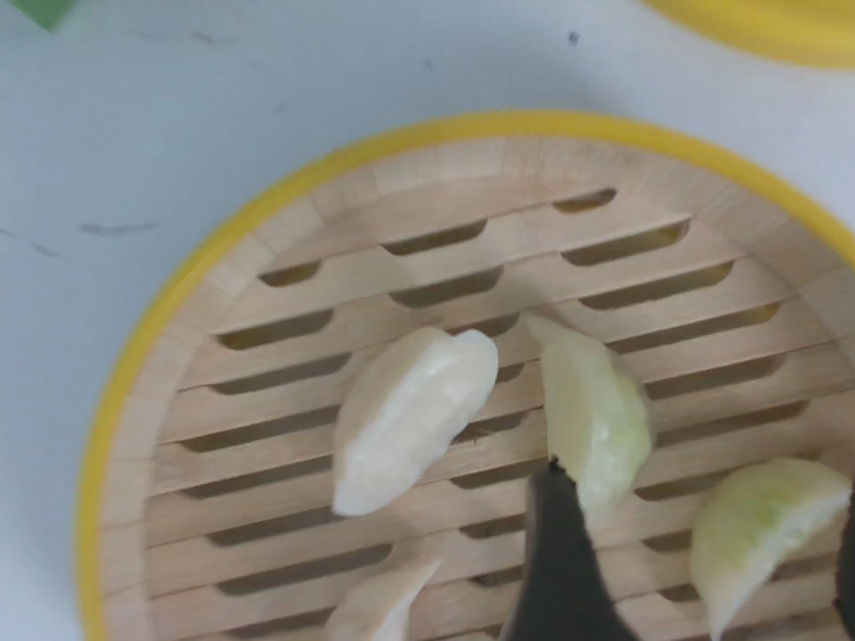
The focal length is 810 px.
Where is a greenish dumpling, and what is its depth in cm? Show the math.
Pixel: (751, 525)
Endpoints: (694, 586), (817, 461)
Apparent span = sqrt((817 - 694)^2 + (586 - 461)^2) = 175 px
Physical span: about 4.9 cm
Distance = focal length * physical span / apparent span = 810 * 4.9 / 175 = 22.7 cm
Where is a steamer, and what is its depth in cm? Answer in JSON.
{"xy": [163, 304], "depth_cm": 22.7}
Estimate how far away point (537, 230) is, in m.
0.247
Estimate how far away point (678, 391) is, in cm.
24.3
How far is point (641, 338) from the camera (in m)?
0.245
